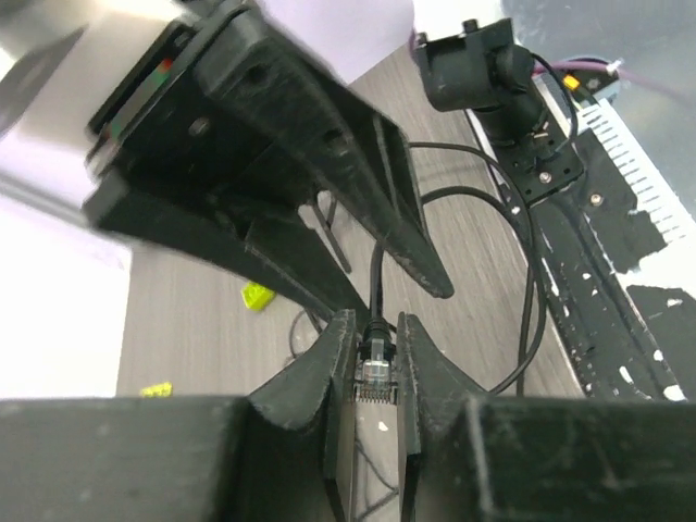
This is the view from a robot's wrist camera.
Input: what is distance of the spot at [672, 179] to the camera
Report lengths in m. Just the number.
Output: 0.375
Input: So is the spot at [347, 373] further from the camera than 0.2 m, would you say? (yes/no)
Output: No.
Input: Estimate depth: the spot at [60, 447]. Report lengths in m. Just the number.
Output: 0.033
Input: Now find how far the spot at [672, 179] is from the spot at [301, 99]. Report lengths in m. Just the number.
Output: 0.372
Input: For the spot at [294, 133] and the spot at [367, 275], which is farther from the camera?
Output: spot at [367, 275]
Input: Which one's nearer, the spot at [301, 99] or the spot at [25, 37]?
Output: spot at [25, 37]
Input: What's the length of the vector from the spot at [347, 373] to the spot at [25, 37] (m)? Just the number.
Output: 0.100
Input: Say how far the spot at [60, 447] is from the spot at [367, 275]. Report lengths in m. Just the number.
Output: 0.522
